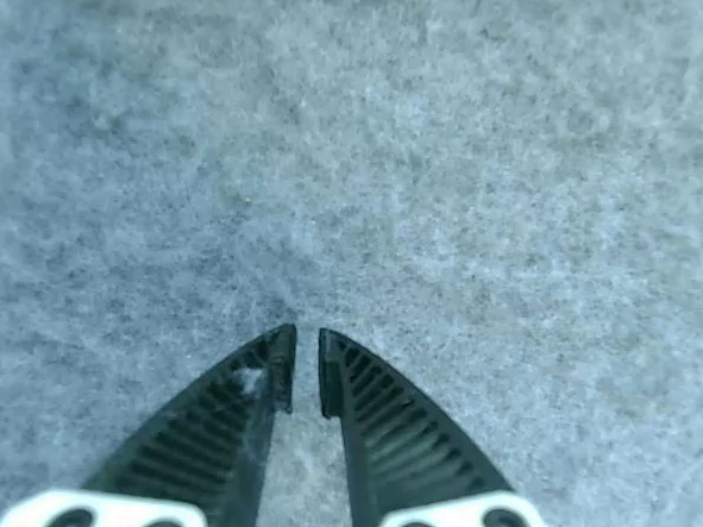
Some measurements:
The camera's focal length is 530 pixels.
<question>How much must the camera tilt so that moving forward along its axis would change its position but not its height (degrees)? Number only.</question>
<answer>82</answer>
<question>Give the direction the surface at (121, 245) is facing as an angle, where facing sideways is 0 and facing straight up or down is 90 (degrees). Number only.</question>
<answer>90</answer>
